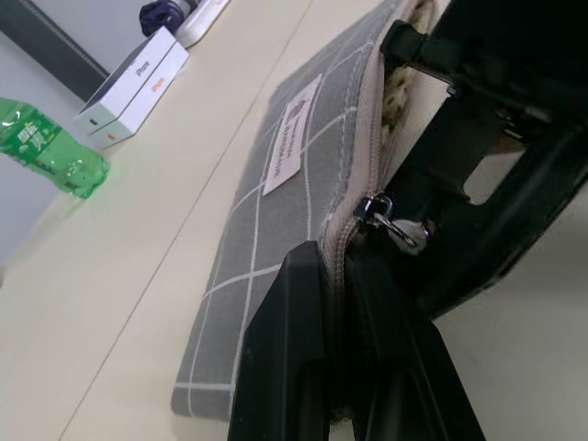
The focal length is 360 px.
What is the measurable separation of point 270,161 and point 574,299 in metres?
0.126

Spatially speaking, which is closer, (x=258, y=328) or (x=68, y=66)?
(x=258, y=328)

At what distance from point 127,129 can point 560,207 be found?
49.0 cm

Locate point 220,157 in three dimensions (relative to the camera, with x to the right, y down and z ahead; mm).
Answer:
(-57, -52, 285)

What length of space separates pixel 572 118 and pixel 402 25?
6.4 cm

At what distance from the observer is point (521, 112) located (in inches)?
3.65

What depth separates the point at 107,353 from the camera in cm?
22.4

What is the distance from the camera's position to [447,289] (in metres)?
0.085

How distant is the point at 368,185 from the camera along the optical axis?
9.8cm

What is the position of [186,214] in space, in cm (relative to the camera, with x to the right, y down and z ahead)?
(-7.8, -0.7, 26.7)

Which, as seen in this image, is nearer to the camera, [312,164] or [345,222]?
[345,222]

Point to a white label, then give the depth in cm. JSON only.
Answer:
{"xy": [291, 137], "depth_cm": 15.9}

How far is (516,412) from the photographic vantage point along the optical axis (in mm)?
88

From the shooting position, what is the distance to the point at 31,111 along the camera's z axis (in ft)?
1.258

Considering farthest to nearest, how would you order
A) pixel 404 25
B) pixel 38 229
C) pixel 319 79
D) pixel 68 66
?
pixel 68 66 > pixel 38 229 > pixel 319 79 > pixel 404 25

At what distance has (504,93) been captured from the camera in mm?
93

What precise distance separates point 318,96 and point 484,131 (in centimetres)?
7.3

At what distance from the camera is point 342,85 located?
136 millimetres
